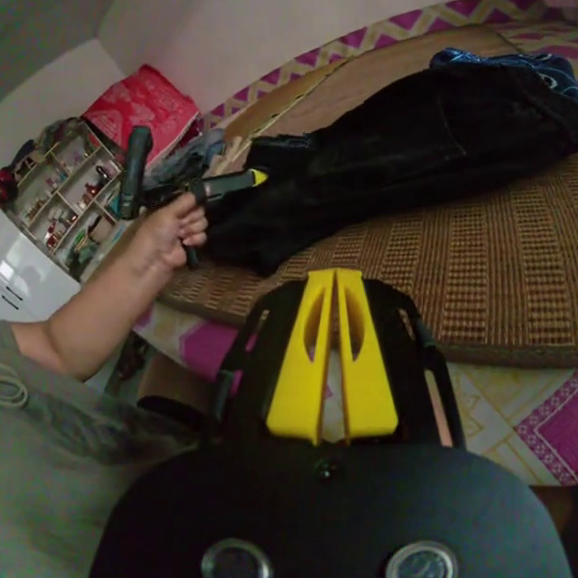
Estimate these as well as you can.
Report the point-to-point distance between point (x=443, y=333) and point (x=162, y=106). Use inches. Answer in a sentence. Between point (x=443, y=333) and point (x=162, y=106), the distance is 152.6 inches.
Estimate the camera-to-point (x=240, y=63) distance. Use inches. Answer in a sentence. The depth of point (x=240, y=63) is 86.7 inches.
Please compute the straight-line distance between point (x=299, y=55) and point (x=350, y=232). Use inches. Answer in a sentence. The 3D distance between point (x=299, y=55) and point (x=350, y=232) comes to 104.0 inches.
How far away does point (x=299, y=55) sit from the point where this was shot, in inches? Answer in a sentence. The distance between the lens and point (x=299, y=55) is 75.2 inches.
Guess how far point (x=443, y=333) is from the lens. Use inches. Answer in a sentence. Relative to the camera, point (x=443, y=333) sits at a depth of 8.8 inches.
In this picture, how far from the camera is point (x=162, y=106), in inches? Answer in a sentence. The camera is separated from point (x=162, y=106) by 105.7 inches.
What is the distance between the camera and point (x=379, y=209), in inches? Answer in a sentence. From where the picture was taken, point (x=379, y=209) is about 13.6 inches away.
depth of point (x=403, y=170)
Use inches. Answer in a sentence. The z-distance from the camera to point (x=403, y=170) is 12.6 inches.
